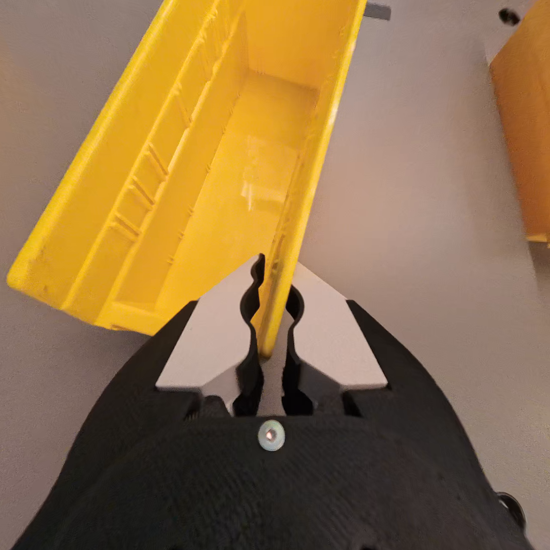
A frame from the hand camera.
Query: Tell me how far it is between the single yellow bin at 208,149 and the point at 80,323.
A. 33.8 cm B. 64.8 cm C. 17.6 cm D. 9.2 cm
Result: C
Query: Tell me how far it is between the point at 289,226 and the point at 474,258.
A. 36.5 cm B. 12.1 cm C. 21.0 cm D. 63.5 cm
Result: C
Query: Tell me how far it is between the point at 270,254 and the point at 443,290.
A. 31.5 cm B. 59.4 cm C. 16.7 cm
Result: C
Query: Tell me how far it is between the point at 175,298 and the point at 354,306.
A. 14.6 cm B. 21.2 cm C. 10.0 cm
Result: A
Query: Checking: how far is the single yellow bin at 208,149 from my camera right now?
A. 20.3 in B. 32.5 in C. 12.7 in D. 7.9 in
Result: D
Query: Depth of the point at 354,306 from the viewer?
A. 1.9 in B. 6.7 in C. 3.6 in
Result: C
